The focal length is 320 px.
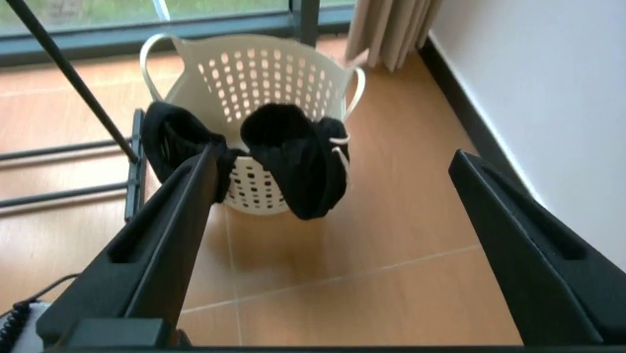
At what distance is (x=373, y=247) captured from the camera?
0.805 meters

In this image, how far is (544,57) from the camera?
0.721 metres

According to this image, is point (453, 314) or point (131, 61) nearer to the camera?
point (453, 314)

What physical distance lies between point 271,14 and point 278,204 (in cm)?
75.9

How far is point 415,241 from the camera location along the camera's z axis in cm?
81.9

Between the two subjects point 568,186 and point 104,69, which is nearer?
point 568,186

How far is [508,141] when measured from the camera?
857 millimetres

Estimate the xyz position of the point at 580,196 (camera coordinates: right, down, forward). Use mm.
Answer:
(595, 44, 712)

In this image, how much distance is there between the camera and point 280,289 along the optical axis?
2.422ft

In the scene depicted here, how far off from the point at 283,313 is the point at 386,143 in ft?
1.867

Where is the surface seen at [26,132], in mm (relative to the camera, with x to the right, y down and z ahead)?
(-823, -127, 901)

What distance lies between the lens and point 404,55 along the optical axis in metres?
1.087

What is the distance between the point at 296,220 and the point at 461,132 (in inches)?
23.32

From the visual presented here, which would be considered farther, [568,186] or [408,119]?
[408,119]

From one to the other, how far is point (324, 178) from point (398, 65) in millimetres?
722

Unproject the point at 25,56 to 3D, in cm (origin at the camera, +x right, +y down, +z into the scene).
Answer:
(-92.0, -38.2, 100.4)

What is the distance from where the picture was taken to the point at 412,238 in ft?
2.703

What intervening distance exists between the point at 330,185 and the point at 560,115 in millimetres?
569

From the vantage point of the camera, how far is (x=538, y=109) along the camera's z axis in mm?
760

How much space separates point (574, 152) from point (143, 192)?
1039mm

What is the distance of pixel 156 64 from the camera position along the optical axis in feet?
3.485
